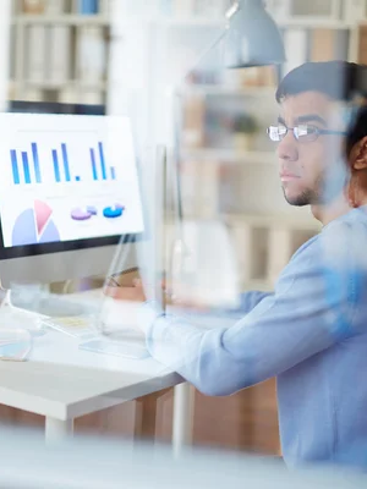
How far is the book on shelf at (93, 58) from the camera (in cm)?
319.1
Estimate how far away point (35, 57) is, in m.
3.27
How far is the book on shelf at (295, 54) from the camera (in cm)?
209.8
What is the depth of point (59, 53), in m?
3.24
